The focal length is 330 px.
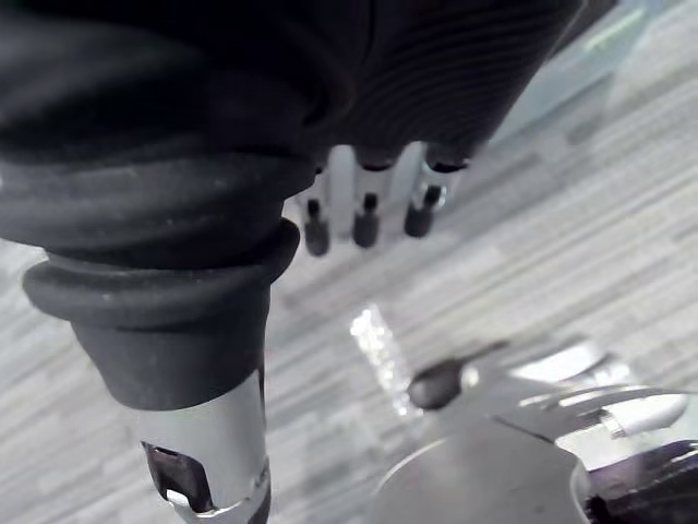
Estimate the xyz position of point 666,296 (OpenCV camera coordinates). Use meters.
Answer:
(0.521, 0.035, 0.518)

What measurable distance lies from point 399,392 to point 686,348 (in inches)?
17.78

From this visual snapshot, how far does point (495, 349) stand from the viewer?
55.1 cm

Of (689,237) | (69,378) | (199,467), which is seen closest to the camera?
(199,467)

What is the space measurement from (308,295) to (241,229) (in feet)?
1.948

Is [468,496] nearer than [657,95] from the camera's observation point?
Yes

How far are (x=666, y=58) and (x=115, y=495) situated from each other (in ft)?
4.386

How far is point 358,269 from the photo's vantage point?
0.622 m

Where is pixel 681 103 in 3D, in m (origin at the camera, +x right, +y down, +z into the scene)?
(0.573, -0.288, 0.536)

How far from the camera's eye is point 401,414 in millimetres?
574

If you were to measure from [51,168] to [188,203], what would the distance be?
17 millimetres

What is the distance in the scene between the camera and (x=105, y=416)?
0.716 m

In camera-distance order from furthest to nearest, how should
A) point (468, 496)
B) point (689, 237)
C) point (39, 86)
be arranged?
point (689, 237) > point (468, 496) > point (39, 86)

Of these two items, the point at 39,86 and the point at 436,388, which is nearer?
the point at 39,86

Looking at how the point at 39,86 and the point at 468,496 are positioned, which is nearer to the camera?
the point at 39,86

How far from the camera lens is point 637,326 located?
0.521 meters

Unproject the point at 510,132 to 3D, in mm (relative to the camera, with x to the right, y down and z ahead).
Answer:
(306, -254, 589)

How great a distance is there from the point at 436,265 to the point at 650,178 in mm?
370

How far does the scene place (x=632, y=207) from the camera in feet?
1.760

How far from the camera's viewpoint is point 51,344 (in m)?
0.777

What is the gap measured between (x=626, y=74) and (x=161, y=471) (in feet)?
2.686

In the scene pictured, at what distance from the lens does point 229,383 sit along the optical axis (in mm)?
67

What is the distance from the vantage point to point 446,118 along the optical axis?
0.069 meters
